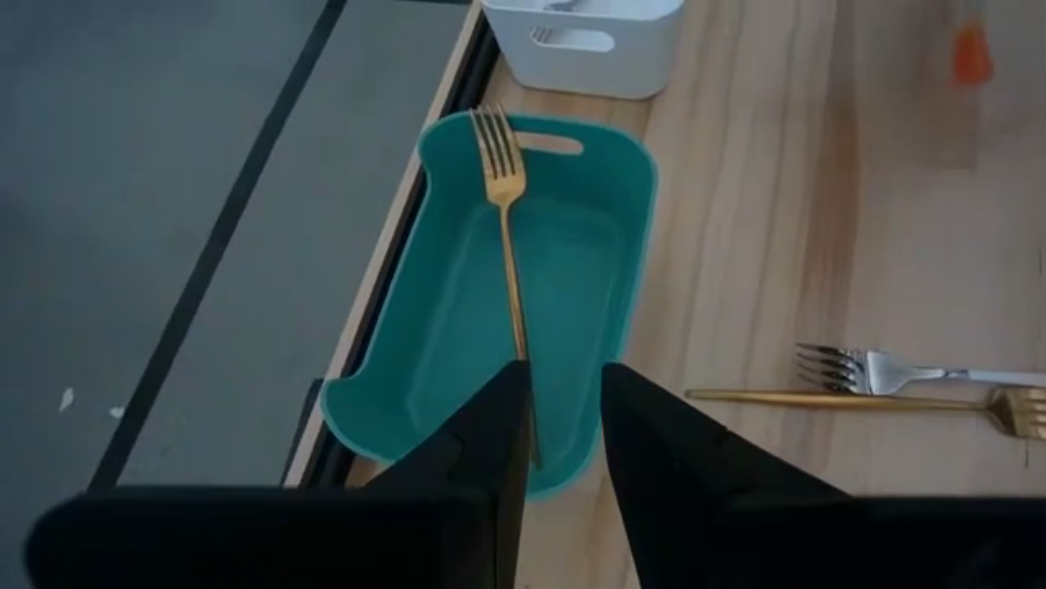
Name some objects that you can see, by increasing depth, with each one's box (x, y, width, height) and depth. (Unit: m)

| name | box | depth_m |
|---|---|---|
| silver fork | [796, 344, 250, 52] | 0.303 |
| gold fork | [469, 105, 72, 365] | 0.315 |
| white plastic basket | [482, 0, 201, 100] | 0.346 |
| teal plastic tray | [322, 113, 335, 384] | 0.359 |

